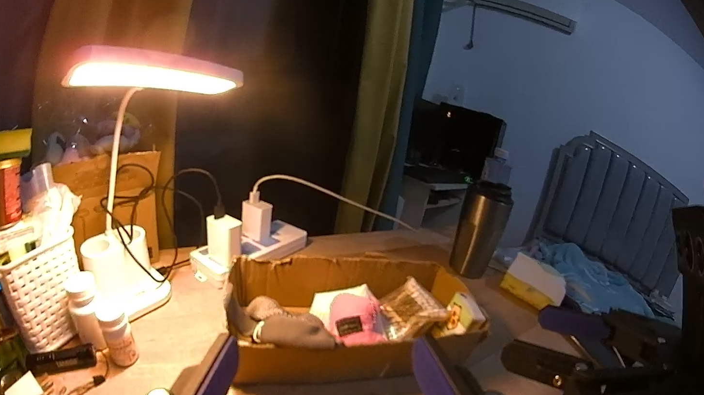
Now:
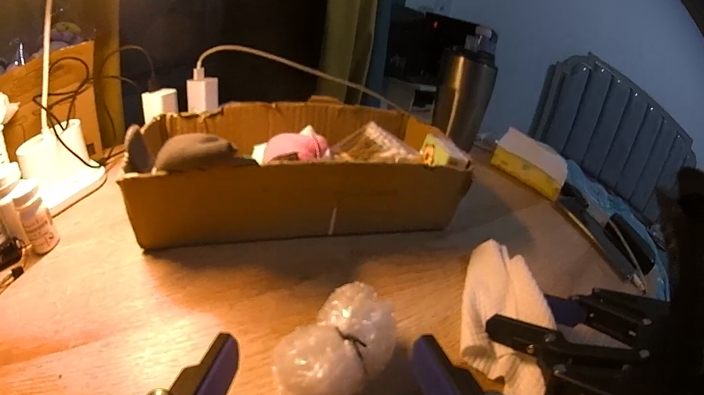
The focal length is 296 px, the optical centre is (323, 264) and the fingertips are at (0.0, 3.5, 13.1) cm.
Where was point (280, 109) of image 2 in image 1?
[339, 263]
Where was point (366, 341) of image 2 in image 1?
out of view
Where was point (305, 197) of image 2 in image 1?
[370, 360]
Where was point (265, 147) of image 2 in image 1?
[329, 302]
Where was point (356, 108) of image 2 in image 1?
[399, 261]
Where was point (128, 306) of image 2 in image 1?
out of view
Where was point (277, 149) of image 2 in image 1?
[342, 309]
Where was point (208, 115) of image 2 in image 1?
[278, 263]
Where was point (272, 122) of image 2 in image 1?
[332, 273]
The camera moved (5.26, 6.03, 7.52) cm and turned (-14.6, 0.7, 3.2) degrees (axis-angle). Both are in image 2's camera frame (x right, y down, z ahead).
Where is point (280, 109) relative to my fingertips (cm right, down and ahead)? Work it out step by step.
Match in image 1: (339, 263)
Lens distortion: too large to triangulate
Estimated depth ≈ 25.1 cm
Right of the camera ≈ -4.1 cm
Down from the camera ≈ -14.8 cm
From the fingertips = (right, down, depth) - fingertips = (-4.1, -14.8, 25.1) - (0.0, 3.5, 13.1) = (-4.1, -18.3, 12.0) cm
If I closed now, would that point be between the fingertips? no
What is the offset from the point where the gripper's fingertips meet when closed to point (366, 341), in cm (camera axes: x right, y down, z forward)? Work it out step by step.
Match in image 1: out of view, so can't triangulate
Estimated depth ≈ 12.0 cm
Right of the camera = (x - centre x) × depth / focal length = (366 - 323) × 12.0 / 296 = 1.7 cm
Down from the camera = (y - centre y) × depth / focal length = (341 - 264) × 12.0 / 296 = 3.1 cm
From the fingertips = (right, down, depth) - fingertips = (1.7, 3.1, 12.0) - (0.0, 3.5, 13.1) = (1.7, -0.4, -1.1) cm
If I closed now, would that point be between the fingertips? yes
